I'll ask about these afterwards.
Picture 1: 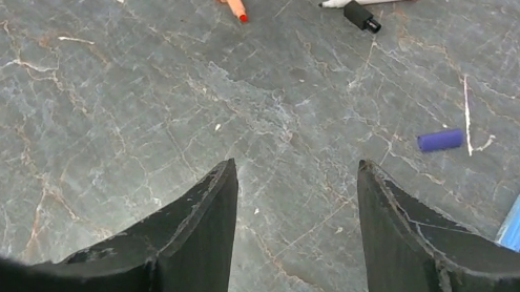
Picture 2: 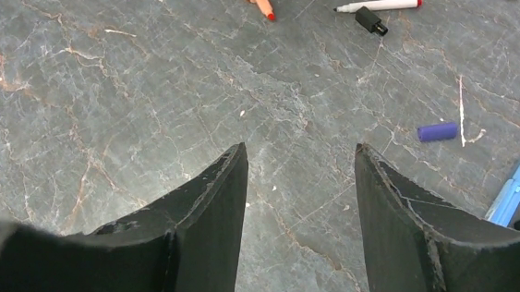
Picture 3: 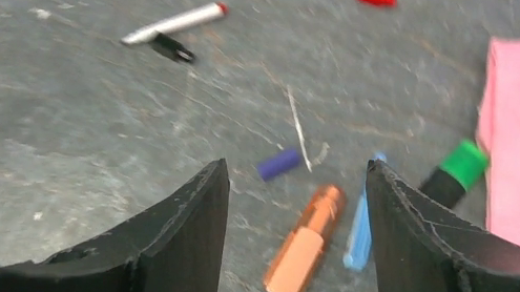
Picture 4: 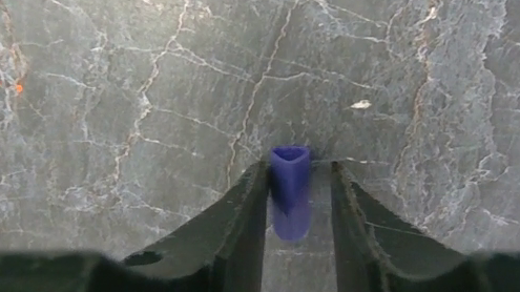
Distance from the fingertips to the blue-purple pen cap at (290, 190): 9 millimetres.
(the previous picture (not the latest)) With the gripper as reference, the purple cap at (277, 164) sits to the left.
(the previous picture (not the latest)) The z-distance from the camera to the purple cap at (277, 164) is 328 millimetres.
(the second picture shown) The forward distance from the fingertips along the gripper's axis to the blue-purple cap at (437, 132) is 107 millimetres.
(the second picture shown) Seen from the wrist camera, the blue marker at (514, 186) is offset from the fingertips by 153 millimetres to the right.
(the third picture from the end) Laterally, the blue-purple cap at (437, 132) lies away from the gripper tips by 108 millimetres to the right.
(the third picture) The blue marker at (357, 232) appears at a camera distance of 309 millimetres.
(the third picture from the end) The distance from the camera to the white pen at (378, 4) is 388 millimetres.
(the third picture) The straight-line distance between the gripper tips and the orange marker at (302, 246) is 167 millimetres.
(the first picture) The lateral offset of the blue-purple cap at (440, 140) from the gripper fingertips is 100 millimetres to the right.
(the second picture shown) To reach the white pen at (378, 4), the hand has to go right.
